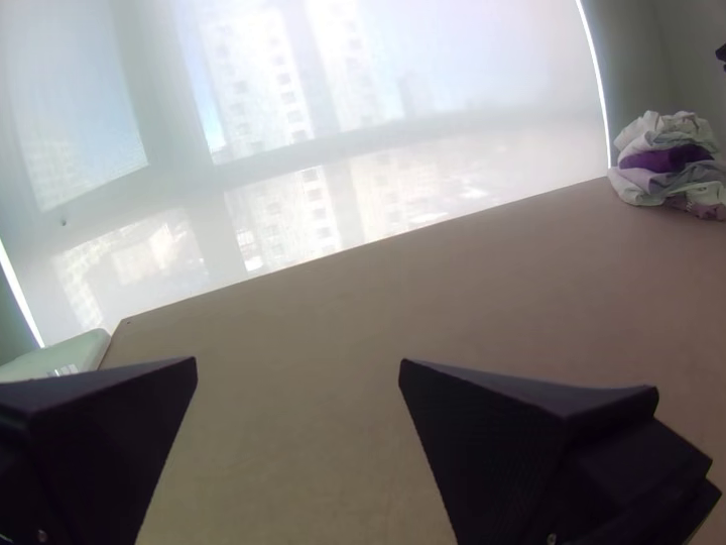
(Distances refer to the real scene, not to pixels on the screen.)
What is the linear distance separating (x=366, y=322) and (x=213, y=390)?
16.2cm

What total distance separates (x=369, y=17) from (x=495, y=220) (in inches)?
20.24

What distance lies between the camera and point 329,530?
155mm

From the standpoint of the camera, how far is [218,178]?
2.104ft

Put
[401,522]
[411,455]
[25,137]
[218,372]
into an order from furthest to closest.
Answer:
[25,137] > [218,372] > [411,455] > [401,522]

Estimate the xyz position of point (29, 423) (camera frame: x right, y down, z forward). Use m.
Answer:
(-0.048, 0.023, 0.030)

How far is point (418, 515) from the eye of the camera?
0.517 ft

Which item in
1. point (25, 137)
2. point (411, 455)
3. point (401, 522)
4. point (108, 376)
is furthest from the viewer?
point (25, 137)

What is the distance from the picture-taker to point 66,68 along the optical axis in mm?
436

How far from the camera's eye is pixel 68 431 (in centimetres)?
3.8

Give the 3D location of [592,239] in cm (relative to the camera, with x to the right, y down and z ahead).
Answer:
(33.7, -4.7, 42.4)

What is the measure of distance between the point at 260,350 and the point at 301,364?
0.055 metres

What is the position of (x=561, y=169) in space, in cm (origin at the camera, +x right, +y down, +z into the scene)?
(64.2, -31.9, 94.2)

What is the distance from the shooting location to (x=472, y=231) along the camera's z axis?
0.518 metres

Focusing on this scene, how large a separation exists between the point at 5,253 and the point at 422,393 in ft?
3.140

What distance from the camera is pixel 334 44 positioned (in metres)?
0.622

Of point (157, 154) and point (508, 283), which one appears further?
point (157, 154)

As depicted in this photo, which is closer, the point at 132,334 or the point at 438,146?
the point at 132,334

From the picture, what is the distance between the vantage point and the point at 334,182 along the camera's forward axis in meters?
0.728

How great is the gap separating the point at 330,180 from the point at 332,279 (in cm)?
34.3

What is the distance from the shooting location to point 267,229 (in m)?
0.715

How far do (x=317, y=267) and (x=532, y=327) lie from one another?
0.304 metres

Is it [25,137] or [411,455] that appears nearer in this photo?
[411,455]
